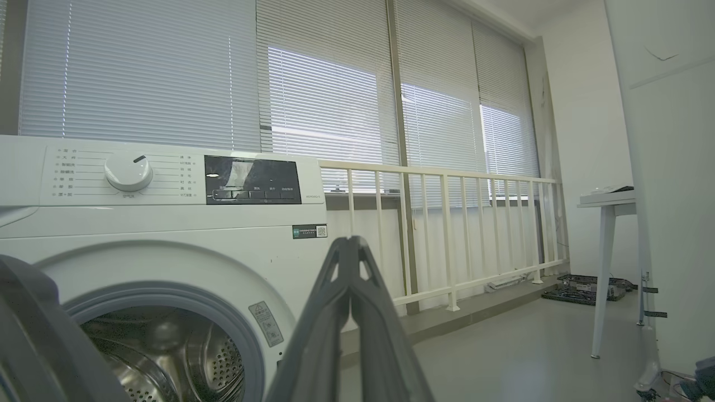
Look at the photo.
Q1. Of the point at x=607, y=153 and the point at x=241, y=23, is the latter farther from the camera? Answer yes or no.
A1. no

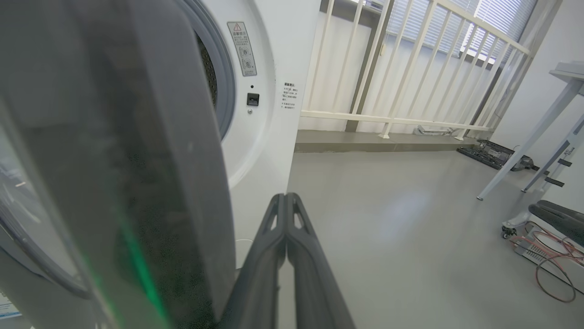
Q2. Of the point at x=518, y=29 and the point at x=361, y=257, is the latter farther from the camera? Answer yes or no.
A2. no

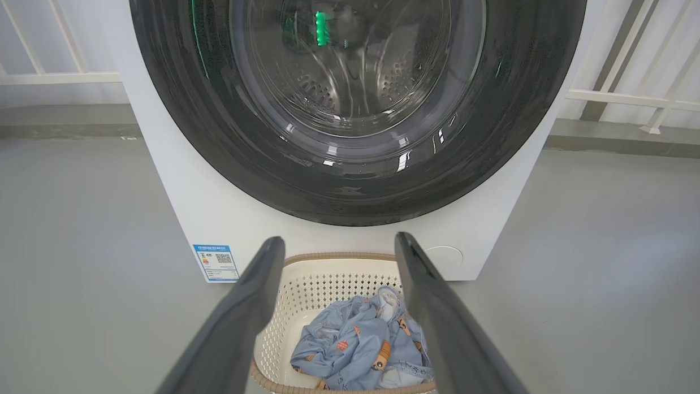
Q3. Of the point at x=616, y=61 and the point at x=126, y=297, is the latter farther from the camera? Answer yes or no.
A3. no

